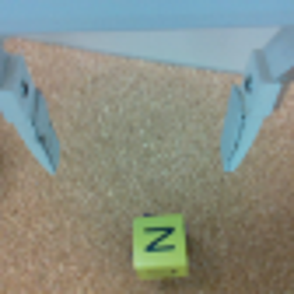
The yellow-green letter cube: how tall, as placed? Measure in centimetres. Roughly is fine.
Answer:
7
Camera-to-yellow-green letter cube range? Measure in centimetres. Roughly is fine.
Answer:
25
